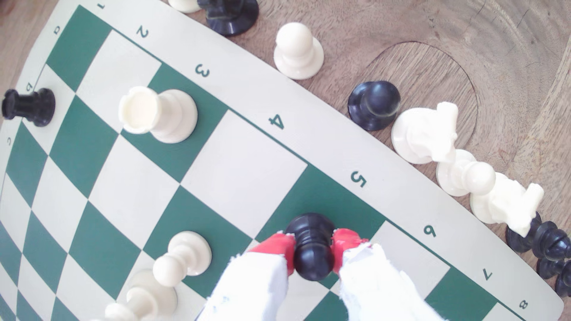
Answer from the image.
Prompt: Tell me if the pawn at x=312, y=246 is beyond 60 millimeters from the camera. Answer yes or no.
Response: Yes

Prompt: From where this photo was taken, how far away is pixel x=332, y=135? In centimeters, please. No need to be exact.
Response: 14 centimeters

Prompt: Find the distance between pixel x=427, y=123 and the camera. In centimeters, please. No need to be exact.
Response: 11 centimeters

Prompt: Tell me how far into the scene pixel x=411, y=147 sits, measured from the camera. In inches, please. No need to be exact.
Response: 5 inches

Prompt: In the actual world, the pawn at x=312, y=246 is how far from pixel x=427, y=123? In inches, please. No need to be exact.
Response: 2 inches

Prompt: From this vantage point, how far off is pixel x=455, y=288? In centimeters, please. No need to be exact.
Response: 14 centimeters

